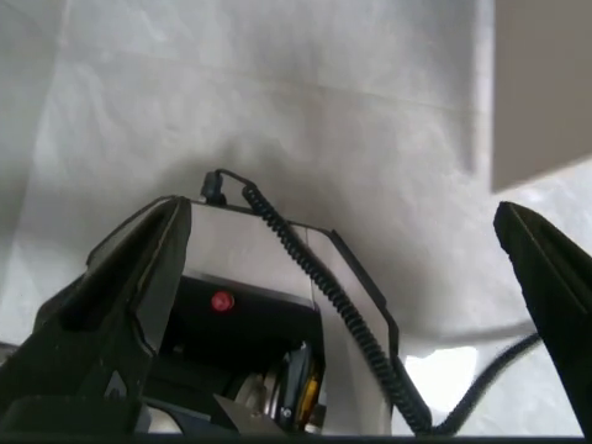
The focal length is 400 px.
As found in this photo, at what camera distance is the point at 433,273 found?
71.4 cm

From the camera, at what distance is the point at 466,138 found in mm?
716

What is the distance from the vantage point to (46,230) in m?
0.857

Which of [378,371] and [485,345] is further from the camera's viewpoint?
[485,345]

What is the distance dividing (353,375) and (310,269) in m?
0.138

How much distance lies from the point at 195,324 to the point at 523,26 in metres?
0.555

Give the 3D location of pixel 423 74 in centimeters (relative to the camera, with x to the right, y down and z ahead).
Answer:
(23.9, -27.6, 74.1)

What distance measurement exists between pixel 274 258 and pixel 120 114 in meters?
0.537

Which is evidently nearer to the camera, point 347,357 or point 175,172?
point 347,357

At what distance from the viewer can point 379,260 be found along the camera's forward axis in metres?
0.732

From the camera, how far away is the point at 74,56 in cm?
86.7

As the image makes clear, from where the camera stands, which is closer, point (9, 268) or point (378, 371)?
point (378, 371)

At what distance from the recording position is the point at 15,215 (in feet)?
2.812

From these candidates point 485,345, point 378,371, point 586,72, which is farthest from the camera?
point 485,345

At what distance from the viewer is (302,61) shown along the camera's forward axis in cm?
78.6

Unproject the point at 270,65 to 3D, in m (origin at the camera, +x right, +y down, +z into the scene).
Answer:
(-0.049, -0.308, 0.797)

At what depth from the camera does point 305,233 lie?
19.92 inches

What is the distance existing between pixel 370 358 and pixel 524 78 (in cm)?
37.4

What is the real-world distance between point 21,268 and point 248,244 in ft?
2.019

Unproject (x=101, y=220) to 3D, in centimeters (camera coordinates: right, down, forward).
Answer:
(-39.2, -0.4, 83.5)

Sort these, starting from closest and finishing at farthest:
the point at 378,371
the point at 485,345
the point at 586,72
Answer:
the point at 586,72, the point at 378,371, the point at 485,345

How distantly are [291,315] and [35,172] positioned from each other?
2.243ft

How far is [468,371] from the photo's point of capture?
69.7 centimetres
